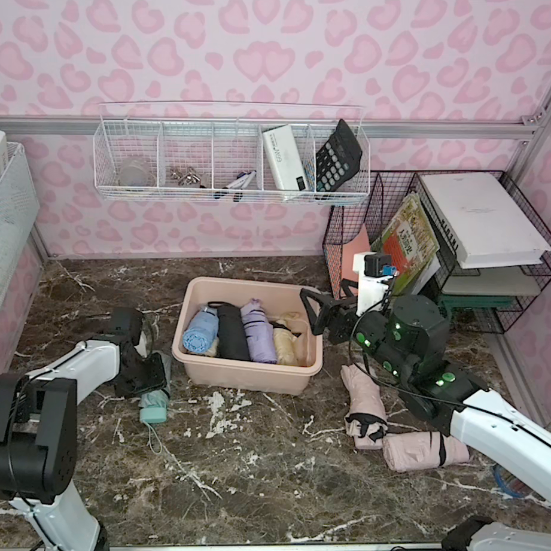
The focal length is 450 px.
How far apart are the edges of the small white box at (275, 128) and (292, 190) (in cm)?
13.1
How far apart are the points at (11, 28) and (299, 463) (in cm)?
99.0
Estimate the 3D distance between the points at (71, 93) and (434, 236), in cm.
82.6
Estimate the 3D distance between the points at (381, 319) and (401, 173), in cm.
56.2
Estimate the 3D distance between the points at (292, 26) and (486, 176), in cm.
58.5
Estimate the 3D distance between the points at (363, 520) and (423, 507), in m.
0.115
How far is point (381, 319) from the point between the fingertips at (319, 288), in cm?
12.9
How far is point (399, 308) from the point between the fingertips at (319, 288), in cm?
19.4
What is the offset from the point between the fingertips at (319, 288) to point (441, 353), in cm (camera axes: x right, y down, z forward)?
13.2, 8.8, -16.3
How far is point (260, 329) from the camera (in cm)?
95.7
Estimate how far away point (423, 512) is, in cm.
81.6
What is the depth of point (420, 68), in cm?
90.1
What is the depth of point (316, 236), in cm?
122.6
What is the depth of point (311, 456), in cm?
88.1
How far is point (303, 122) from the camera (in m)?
0.957
